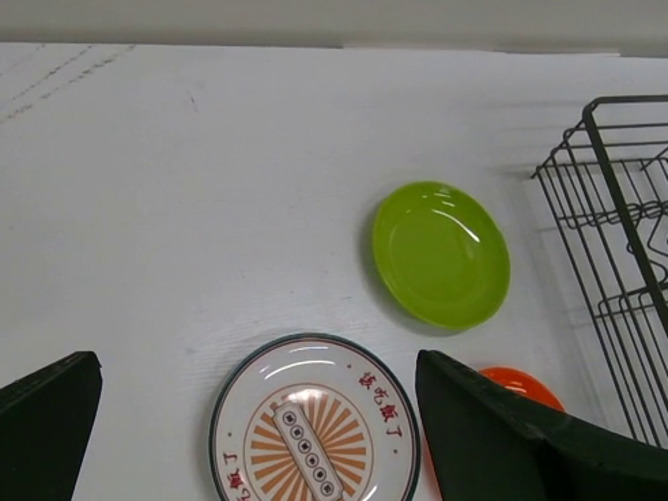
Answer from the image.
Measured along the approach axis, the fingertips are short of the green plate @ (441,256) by 283 millimeters.
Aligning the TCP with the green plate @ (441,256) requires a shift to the right.
